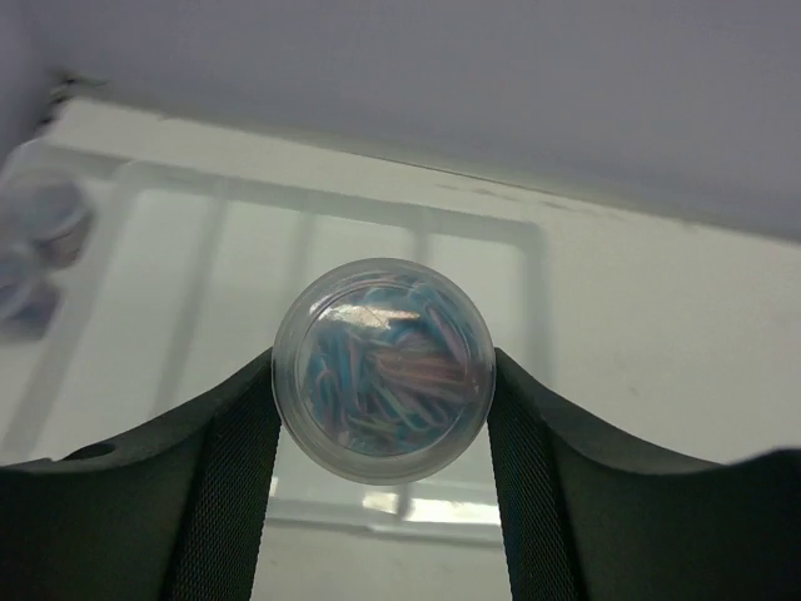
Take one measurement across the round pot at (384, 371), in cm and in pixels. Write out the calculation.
Real span ≈ 5.8 cm
Edges: (273, 371), (494, 371)
Span in the image = 494 - 273 = 221 px
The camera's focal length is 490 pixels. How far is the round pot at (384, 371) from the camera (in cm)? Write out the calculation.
Distance from the camera = focal length · real span / span in the image = 490 · 5.8 / 221 = 12.9 cm
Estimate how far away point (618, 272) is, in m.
0.494
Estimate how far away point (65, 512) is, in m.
0.054
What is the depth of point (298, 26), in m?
0.424
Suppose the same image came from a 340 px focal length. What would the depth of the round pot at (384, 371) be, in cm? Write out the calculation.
Distance from the camera = focal length · real span / span in the image = 340 · 5.8 / 221 = 8.9 cm
